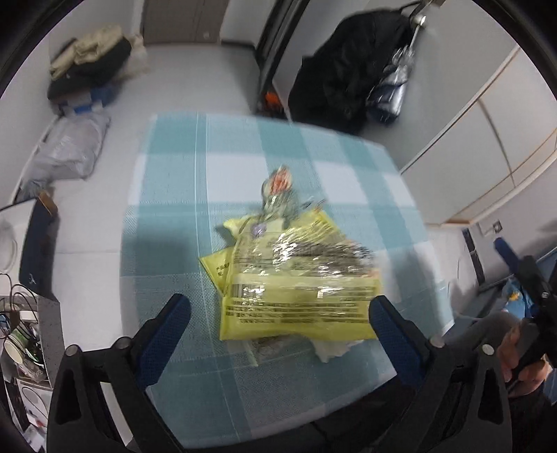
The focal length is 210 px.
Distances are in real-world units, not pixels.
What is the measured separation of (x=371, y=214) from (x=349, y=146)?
139 mm

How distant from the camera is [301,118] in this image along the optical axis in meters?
0.50

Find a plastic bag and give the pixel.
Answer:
[70,150]

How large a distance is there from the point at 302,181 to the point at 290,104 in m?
0.46

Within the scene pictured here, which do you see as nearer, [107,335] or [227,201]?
[227,201]

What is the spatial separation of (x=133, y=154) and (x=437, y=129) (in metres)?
0.95

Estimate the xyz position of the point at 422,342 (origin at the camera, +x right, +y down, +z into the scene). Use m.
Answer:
(0.055, 0.040, 0.061)

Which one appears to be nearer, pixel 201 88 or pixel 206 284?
pixel 206 284

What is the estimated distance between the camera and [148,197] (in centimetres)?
18.3

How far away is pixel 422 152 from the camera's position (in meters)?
0.36

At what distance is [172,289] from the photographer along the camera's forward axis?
16.0 cm

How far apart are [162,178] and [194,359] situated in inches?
6.97

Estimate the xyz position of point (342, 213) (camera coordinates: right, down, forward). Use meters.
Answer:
(0.082, -0.031, 0.262)

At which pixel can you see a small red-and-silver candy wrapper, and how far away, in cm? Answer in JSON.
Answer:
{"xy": [279, 185], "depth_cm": 22.7}

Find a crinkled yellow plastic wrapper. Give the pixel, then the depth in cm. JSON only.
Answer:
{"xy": [296, 279], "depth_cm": 15.5}

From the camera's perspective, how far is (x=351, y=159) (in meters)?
0.32

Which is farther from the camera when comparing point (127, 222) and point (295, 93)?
point (295, 93)

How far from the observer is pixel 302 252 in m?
0.16

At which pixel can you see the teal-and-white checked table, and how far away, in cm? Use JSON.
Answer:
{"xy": [167, 216], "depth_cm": 18.3}

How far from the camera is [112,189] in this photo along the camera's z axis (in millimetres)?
568

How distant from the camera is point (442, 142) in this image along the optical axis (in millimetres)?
330
